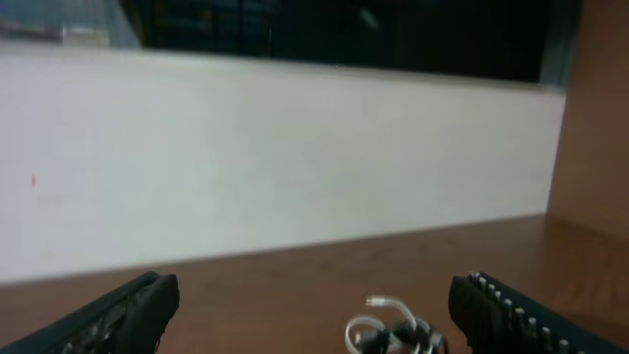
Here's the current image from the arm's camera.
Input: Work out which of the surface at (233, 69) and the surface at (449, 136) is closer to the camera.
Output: The surface at (233, 69) is closest.
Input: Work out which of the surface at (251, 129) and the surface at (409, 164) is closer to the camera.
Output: The surface at (251, 129) is closest.
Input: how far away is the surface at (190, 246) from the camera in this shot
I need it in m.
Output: 0.613 meters, roughly.
